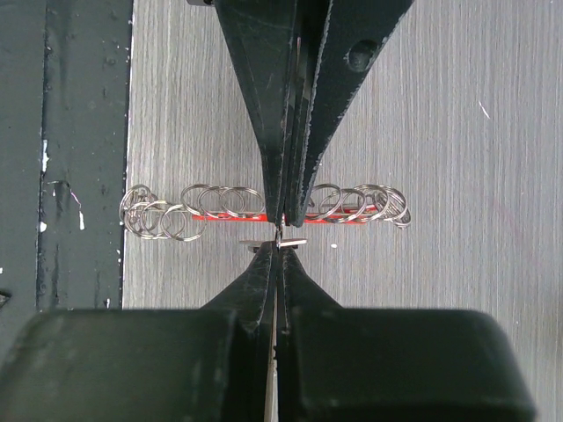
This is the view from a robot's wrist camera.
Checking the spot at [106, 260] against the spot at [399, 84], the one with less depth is the spot at [106, 260].
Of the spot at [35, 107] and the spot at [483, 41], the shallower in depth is the spot at [35, 107].
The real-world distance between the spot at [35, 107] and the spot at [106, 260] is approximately 129 millimeters.
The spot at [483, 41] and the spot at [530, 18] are 81 millimeters apart.
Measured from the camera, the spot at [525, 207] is 410 millimeters away.
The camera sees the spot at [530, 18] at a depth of 409 millimeters.
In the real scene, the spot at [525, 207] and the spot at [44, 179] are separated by 499 millimeters, point to point.
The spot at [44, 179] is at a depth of 265 millimeters.
